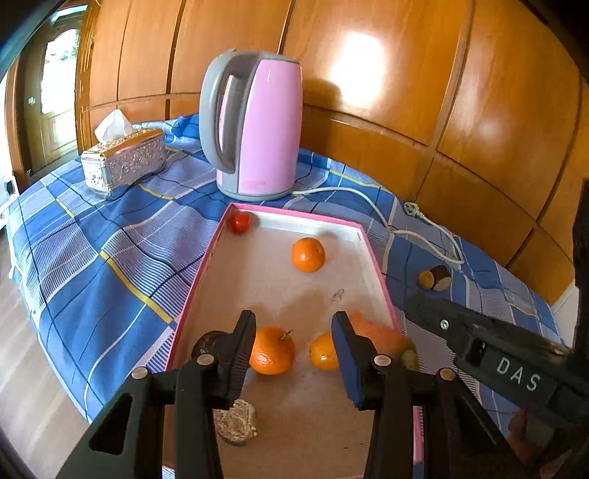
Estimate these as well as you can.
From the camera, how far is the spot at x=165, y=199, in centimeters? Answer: 33.0 centimeters
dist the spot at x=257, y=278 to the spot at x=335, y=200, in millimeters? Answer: 236 millimeters
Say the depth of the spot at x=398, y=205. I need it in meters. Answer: 0.439 meters
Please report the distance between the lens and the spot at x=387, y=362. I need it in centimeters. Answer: 7.3 centimeters
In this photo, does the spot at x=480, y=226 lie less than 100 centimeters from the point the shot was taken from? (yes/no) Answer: yes
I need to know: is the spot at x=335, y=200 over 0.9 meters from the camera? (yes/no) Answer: no
